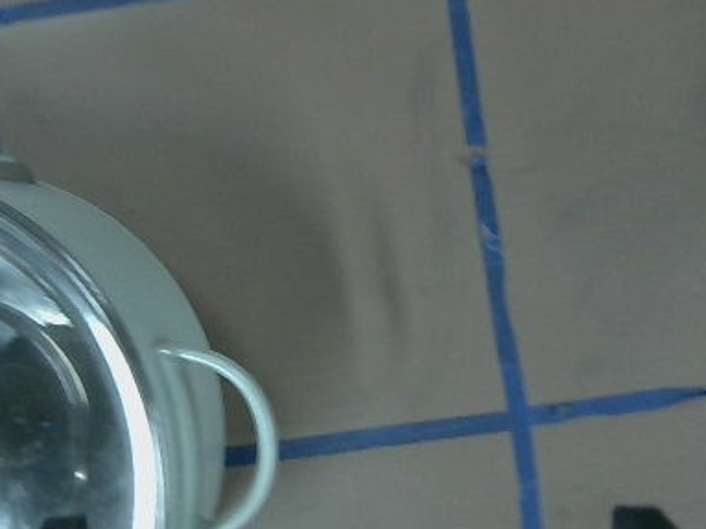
The z-distance from the camera to the spot at <155, 91> is 16 inches.
From the viewpoint of this photo, the spot at <113, 183> is 16 inches away.
The spot at <87, 480> and the spot at <113, 183> sit about 6 inches from each other.
Relative to the camera, the spot at <316, 446> sits at a depth of 17 inches.
The camera's distance to the spot at <489, 282> comes out to 17 inches.
The direct distance between the spot at <489, 282> and the spot at <155, 91> works out to 7 inches.
The distance from the spot at <682, 187> to the spot at <316, 446> is 8 inches.
Measured from the camera, the farther of the spot at <682, 187> and the spot at <107, 222> is the spot at <682, 187>.
